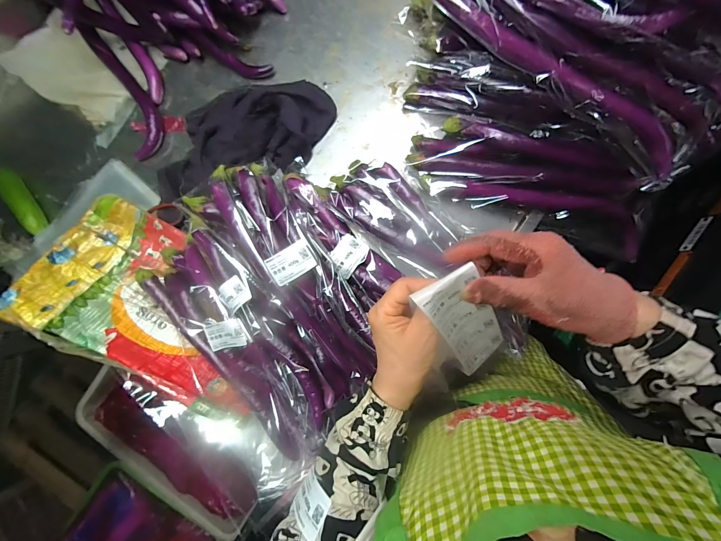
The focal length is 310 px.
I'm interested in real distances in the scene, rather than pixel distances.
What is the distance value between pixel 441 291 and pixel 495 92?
349mm

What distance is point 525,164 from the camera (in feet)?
1.480

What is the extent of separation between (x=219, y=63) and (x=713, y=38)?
0.641 meters

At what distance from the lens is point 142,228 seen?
490 mm

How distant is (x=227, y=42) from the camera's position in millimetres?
500

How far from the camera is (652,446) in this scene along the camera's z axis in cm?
22.5

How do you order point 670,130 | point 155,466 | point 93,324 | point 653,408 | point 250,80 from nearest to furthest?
point 653,408, point 670,130, point 93,324, point 250,80, point 155,466

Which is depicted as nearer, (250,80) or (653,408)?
(653,408)

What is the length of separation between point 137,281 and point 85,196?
7.98 inches

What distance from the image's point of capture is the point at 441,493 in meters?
0.224

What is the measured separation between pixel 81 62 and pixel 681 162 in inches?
35.70

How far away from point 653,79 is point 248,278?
1.727ft

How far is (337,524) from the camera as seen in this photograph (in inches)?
10.98

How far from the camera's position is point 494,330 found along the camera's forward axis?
356 millimetres

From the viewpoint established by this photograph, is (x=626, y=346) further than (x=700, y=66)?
No

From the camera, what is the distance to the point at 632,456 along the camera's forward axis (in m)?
0.203

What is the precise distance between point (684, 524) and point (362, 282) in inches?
13.39

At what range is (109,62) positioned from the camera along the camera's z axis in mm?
521

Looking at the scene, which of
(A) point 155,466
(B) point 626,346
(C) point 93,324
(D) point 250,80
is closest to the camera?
(B) point 626,346

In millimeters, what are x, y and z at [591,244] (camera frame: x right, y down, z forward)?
(346, -38, 459)

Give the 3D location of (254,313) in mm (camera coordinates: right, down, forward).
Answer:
(-142, 58, 413)

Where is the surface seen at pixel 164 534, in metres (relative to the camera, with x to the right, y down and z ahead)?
(-0.540, 0.726, 0.844)

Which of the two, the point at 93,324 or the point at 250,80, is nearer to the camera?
the point at 93,324
